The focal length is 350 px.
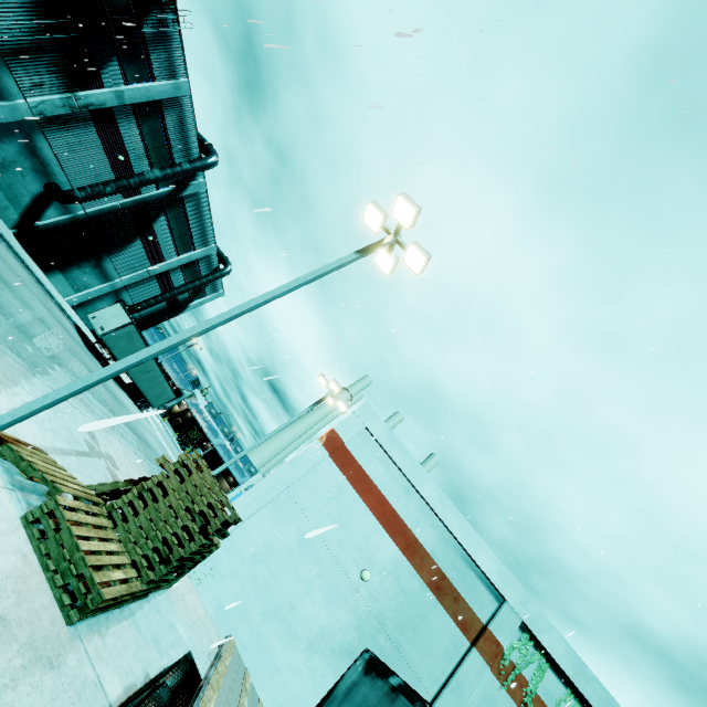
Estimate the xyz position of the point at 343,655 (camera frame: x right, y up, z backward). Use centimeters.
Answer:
(-42, -1200, -1404)

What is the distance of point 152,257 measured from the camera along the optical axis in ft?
116

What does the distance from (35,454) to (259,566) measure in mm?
10633

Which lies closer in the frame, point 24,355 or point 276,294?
point 276,294

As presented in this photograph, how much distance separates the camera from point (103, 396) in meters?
22.7

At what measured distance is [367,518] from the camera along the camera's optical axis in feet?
54.7

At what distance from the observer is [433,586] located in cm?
1590

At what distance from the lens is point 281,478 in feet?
54.3

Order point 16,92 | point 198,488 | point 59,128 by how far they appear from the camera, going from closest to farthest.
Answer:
point 198,488 < point 16,92 < point 59,128

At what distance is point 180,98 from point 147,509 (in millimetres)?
30178

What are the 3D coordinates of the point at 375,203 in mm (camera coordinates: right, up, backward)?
(609, 4234, -10000)

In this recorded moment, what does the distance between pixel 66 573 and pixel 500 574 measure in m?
17.1

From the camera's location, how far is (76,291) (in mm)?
32688

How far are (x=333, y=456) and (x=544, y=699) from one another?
43.3 ft

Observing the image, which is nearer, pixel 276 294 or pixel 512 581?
pixel 276 294

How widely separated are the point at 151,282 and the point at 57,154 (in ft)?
48.6

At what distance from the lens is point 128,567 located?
7309mm

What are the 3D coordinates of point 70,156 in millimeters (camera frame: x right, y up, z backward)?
(-19738, 13736, -24625)

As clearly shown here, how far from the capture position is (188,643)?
31.6ft

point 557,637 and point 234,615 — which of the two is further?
point 557,637

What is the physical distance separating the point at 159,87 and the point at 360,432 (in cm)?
2744

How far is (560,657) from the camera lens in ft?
50.3

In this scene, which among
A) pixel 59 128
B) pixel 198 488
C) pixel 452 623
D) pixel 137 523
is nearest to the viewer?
pixel 137 523
